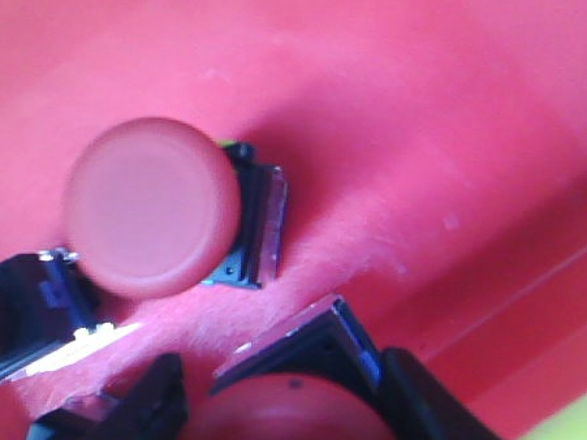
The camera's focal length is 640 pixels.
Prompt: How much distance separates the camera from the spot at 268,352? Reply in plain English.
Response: I'd estimate 13.0 centimetres.

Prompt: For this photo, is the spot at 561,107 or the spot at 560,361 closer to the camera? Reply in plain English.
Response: The nearer one is the spot at 560,361.

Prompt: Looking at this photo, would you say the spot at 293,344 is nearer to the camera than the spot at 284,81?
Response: yes

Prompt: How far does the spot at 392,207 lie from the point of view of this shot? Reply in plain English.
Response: I'd estimate 20.0 centimetres.

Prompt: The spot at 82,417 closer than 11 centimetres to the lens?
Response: no

